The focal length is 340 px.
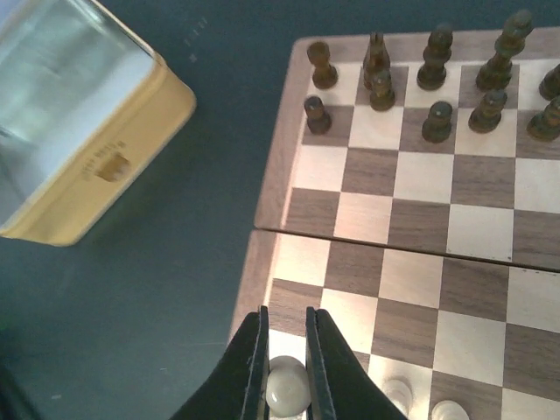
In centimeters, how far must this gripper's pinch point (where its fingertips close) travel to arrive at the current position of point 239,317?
11.9

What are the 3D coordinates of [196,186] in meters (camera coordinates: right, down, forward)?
(-0.063, -0.019, 0.271)

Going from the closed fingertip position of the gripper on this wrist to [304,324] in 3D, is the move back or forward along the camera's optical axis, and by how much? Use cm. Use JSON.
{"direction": "forward", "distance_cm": 9.9}

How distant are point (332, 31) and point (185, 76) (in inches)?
5.28

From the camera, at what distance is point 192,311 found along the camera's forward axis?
243 millimetres

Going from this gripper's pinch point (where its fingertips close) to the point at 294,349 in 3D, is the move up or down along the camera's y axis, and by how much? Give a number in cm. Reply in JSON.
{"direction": "down", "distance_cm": 4.5}

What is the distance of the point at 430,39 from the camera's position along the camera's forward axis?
0.18 metres

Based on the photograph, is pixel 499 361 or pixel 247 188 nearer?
pixel 499 361

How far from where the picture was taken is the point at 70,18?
1.103 feet

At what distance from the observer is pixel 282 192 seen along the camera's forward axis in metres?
0.22

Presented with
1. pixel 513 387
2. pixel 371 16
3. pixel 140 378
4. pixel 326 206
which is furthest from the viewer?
pixel 371 16

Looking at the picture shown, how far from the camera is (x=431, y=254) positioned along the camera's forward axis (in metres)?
0.19

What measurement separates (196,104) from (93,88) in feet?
0.43

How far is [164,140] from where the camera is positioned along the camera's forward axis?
29.0 cm

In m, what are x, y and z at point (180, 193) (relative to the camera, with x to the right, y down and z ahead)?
(-0.077, -0.014, 0.274)

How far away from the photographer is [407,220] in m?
0.19

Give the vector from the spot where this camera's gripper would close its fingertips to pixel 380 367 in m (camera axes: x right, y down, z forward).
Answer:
(0.051, 0.049, 0.082)

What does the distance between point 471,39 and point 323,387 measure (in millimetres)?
234

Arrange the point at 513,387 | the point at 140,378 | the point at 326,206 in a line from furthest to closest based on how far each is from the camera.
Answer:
1. the point at 140,378
2. the point at 326,206
3. the point at 513,387

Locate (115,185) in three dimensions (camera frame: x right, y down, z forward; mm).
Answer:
(-134, -21, 285)

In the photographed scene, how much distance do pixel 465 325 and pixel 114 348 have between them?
237mm

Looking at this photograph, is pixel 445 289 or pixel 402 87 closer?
pixel 445 289

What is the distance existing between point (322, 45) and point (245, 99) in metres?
0.09

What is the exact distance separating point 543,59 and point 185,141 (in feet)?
0.82

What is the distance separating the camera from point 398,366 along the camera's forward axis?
0.17m

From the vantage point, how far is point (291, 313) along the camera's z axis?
0.20 m

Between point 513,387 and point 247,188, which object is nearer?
point 513,387
